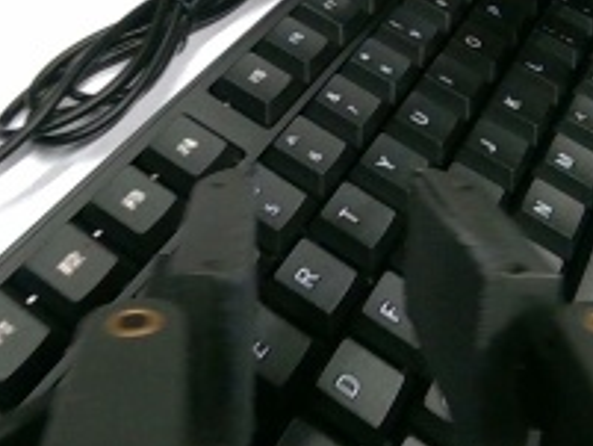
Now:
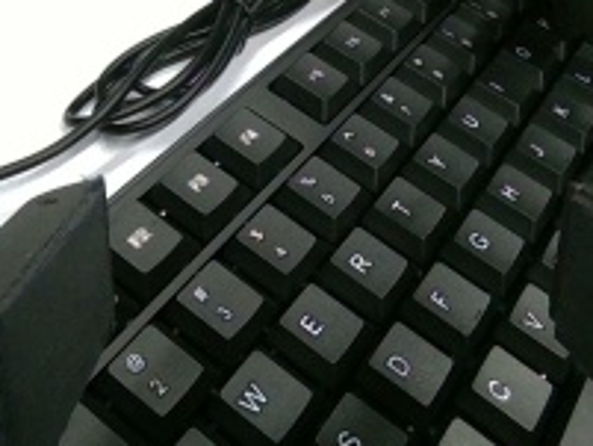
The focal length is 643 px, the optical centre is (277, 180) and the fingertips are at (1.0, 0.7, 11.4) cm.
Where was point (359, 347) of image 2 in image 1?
[306, 367]
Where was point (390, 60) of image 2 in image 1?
[336, 56]
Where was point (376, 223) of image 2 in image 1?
[322, 232]
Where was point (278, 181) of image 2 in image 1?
[219, 193]
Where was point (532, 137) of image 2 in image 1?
[482, 132]
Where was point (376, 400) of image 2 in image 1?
[325, 421]
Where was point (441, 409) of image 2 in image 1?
[393, 426]
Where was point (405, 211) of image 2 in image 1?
[353, 218]
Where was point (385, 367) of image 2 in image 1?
[333, 388]
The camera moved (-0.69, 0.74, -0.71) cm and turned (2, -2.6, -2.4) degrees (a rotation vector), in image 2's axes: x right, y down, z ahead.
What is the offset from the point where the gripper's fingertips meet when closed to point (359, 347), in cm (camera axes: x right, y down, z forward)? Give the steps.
In image 1: (306, 367)
Lens distortion: small
With the camera's turn undone = (306, 367) rotated by (-2, 2.6, 2.4) degrees = (327, 394)
Disparity in y = 394 − 347 = 47 px
Pixels from centre = 394 − 180 = 214 px
Depth = (focal length × move down − pixels from centre × move ahead) / disparity = (643 × 0.74 − 214 × (-0.71)) / 47 = (475.82 − (-151.94)) / 47 = 627.76 / 47 = 13.4 cm
Right of the camera = (x − centre x) × depth / focal length = (359 − 277) × 13.4 / 643 = 1.7 cm
Down from the camera = (y − centre y) × depth / focal length = (347 − 180) × 13.4 / 643 = 3.5 cm
Offset = (right, down, depth) − fingertips = (1.7, 3.5, 13.4) − (1.0, 0.7, 11.4) = (0.7, 2.8, 2.0) cm
Would closing now pinch that exact spot? no
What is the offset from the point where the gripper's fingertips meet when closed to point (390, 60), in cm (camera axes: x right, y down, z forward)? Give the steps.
In image 1: (336, 56)
Lens distortion: small
With the camera's turn undone = (336, 56) rotated by (-2, 2.6, 2.4) degrees = (370, 82)
Disparity in y = 82 − 60 = 22 px
Pixels from centre = 82 − 180 = -98 px
Depth = (focal length × move down − pixels from centre × move ahead) / disparity = (643 × 0.74 − (-98) × (-0.71)) / 22 = (475.82 − 69.58) / 22 = 406.24 / 22 = 18.5 cm
Right of the camera = (x − centre x) × depth / focal length = (390 − 277) × 18.5 / 643 = 3.3 cm
Down from the camera = (y − centre y) × depth / focal length = (60 − 180) × 18.5 / 643 = -3.5 cm
Offset = (right, down, depth) − fingertips = (3.3, -3.5, 18.5) − (1.0, 0.7, 11.4) = (2.3, -4.2, 7.1) cm
Would closing now pinch that exact spot? no
